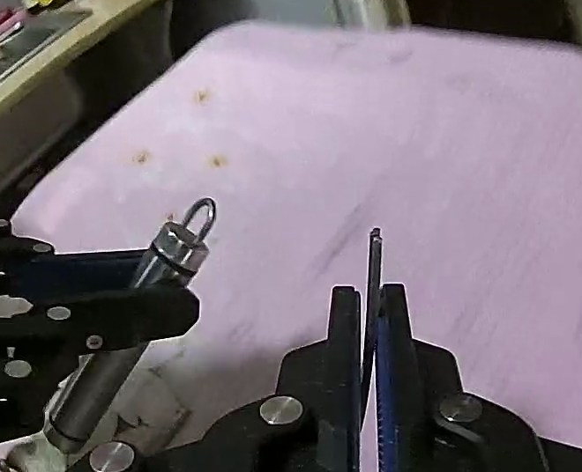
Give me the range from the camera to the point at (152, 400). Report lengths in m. 0.215 m.
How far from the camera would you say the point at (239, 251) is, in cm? 25.7 cm.
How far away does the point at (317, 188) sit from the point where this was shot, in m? 0.267 m.
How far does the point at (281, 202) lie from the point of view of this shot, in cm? 27.0 cm.
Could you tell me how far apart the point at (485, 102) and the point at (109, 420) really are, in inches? 9.3 in.
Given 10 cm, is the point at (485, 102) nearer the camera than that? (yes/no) No.
